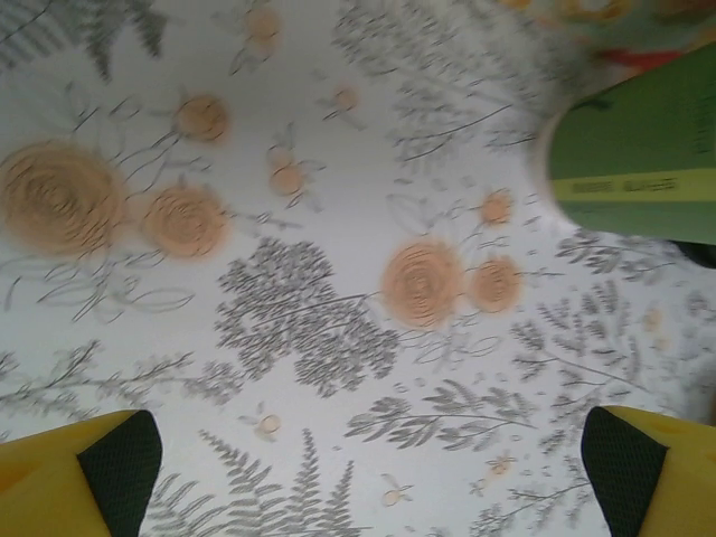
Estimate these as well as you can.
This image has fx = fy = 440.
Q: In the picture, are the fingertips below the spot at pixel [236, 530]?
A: No.
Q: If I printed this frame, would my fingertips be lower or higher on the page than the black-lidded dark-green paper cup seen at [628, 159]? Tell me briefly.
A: The fingertips are lower in the frame.
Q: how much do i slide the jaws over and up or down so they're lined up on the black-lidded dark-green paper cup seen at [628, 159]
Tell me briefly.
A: You'd go 9.8 centimetres right and 3.8 centimetres up.
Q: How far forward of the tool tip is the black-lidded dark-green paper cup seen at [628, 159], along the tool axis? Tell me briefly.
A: About 9.6 centimetres along the axis.
